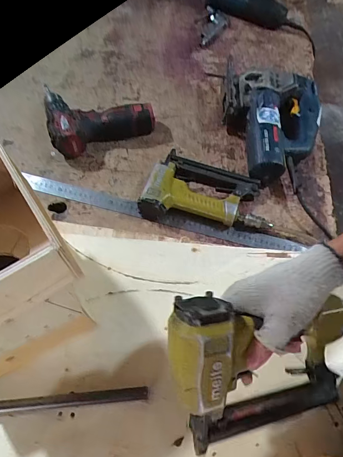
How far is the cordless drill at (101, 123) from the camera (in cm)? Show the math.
Opposite edges: (45, 110), (154, 129)
Physical span ≈ 23.1 cm
Span in pixels = √((154 − 45)² + (129 − 110)²) = 111 px
Focal length ≈ 350 px
Depth = focal length × physical span / span in pixels = 350 × 23.1 / 111 = 72.8 cm
